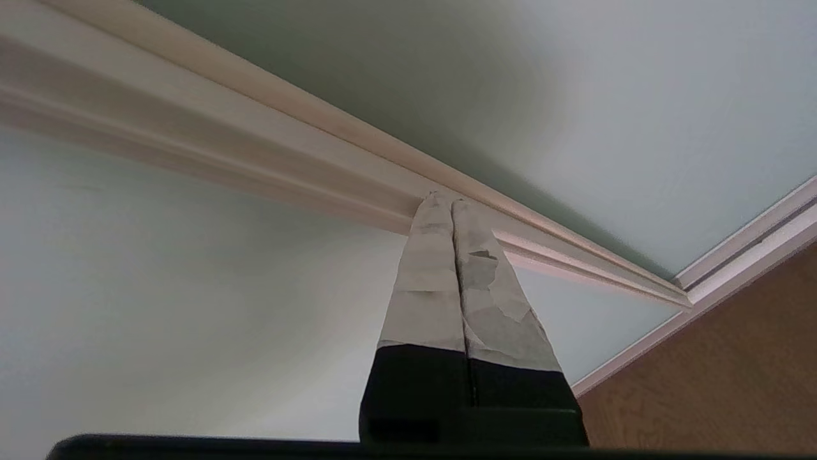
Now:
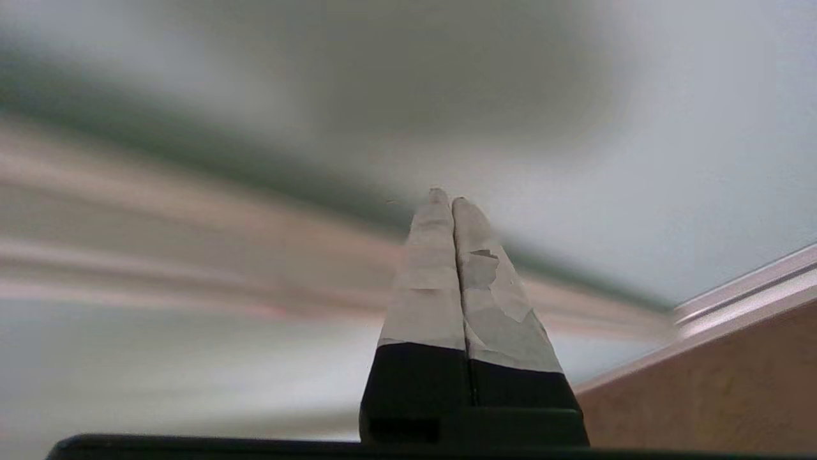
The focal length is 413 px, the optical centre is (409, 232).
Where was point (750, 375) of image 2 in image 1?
[666, 389]
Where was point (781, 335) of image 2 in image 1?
[685, 349]
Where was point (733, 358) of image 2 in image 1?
[651, 376]
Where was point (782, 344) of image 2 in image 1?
[686, 357]
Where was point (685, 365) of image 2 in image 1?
[613, 388]
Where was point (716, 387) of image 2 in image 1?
[640, 405]
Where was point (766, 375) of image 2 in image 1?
[678, 387]
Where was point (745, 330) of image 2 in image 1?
[657, 348]
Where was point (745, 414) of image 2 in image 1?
[667, 427]
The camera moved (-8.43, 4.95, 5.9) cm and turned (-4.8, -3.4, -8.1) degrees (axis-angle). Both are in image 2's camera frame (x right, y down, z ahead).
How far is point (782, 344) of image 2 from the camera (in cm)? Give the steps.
In image 1: (686, 357)
Lens distortion: small
Without the rotation = (686, 357) rotated by (4.8, 3.4, 8.1) degrees = (696, 364)
Parallax in x = 696 − 782 = -86 px
Pixels from centre = 696 − 409 = 287 px
Depth = (focal length × move right − pixels from centre × move ahead) / parallax = (413 × (-8.43) − 287 × 5.9) / (-86) = (-3481.59 − 1693.3) / (-86) = -5174.89 / (-86) = 60.2 cm
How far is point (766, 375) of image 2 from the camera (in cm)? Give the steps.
In image 1: (678, 387)
Lens distortion: small
Without the rotation = (678, 387) rotated by (4.8, 3.4, 8.1) degrees = (682, 392)
Parallax in x = 682 − 766 = -84 px
Pixels from centre = 682 − 409 = 273 px
Depth = (focal length × move right − pixels from centre × move ahead) / parallax = (413 × (-8.43) − 273 × 5.9) / (-84) = (-3481.59 − 1610.7) / (-84) = -5092.29 / (-84) = 60.6 cm
